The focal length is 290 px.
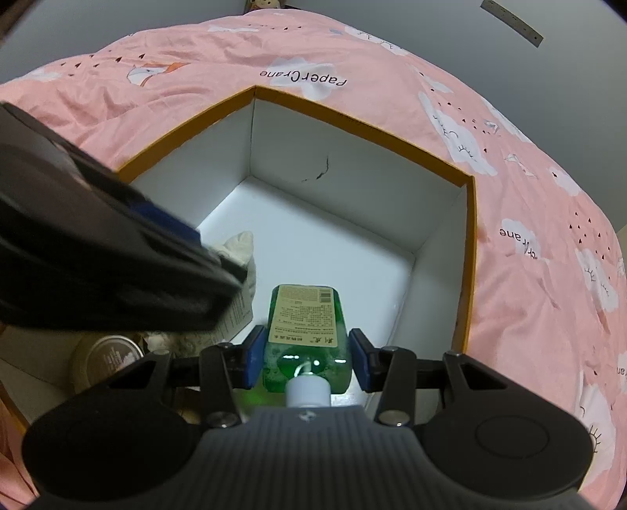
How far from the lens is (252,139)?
0.277 metres

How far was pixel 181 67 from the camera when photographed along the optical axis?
0.401m

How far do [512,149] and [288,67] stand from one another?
2.239ft

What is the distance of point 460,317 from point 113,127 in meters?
0.407

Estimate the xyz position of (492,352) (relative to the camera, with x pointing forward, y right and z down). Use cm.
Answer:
(20.8, 15.6, 7.6)

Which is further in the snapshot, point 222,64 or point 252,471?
point 222,64

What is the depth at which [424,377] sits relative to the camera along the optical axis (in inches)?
3.35

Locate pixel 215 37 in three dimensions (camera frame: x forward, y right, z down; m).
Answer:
(0.471, -0.202, -0.488)

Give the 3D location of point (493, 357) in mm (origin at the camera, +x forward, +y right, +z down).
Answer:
(203, 155, 79)

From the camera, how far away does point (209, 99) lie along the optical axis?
1.032 ft

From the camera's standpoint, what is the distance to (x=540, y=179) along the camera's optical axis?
0.641 meters

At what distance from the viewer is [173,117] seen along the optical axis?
290 millimetres

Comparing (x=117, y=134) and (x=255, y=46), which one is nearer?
(x=117, y=134)

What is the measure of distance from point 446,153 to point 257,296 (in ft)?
1.382

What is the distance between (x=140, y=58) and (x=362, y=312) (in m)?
0.586

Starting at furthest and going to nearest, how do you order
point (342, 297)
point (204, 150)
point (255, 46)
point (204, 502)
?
1. point (255, 46)
2. point (342, 297)
3. point (204, 150)
4. point (204, 502)

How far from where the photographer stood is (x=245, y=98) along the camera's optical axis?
230 mm

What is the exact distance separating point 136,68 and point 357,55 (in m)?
0.423

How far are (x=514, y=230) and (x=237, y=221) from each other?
47.7cm

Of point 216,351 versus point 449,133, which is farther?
point 449,133

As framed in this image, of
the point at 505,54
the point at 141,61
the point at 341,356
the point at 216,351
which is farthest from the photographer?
the point at 505,54

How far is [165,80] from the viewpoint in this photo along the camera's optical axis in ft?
1.193

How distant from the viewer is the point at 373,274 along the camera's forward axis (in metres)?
0.279
